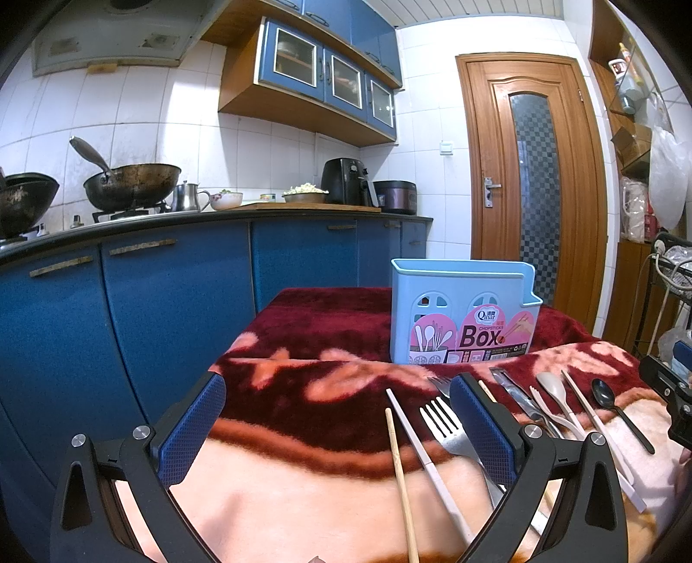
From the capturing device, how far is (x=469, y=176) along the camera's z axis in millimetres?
1338

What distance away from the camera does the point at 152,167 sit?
49.6 cm

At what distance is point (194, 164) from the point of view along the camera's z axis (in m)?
0.900

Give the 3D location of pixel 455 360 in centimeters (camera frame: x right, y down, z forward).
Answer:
(13.1, 7.2, 27.7)

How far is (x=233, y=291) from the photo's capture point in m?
0.631

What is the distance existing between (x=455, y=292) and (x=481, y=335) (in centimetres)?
6.3

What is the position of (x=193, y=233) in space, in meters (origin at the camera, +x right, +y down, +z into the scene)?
(-0.328, -0.141, 0.522)

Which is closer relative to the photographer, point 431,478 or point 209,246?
point 431,478

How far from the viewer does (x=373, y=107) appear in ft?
4.190

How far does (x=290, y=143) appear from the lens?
126.1 cm

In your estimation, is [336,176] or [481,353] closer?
[481,353]

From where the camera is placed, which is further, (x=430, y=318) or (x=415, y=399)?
(x=430, y=318)

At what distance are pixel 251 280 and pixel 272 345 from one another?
1.237 feet

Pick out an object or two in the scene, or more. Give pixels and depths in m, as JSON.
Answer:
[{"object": "white chopstick", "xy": [422, 451], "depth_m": 0.154}, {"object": "metal fork", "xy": [446, 427], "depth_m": 0.176}, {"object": "wooden chopstick", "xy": [398, 468], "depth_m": 0.141}]

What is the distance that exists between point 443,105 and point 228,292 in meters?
1.660

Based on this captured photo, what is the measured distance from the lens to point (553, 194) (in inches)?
41.36

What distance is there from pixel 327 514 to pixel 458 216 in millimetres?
1634

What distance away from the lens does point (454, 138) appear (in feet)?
4.327
